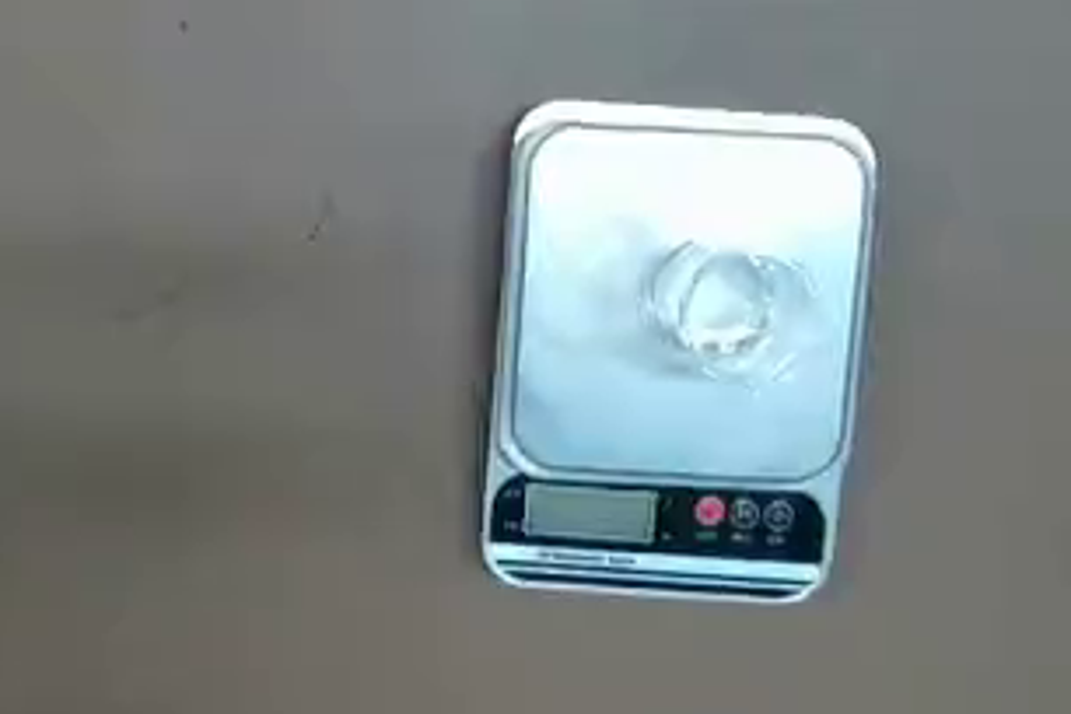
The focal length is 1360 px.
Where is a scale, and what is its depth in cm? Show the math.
Location: (687, 246)
Opposite edges: (659, 593), (699, 109)
Span in the image = √((699 - 659)² + (593 - 109)²) = 486 px
True span ≈ 20.2 cm
Distance from the camera = focal length × true span / span in the image = 1360 × 20.2 / 486 = 56.5 cm
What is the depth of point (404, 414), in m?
0.578
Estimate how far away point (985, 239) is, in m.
0.567
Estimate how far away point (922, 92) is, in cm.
56.1
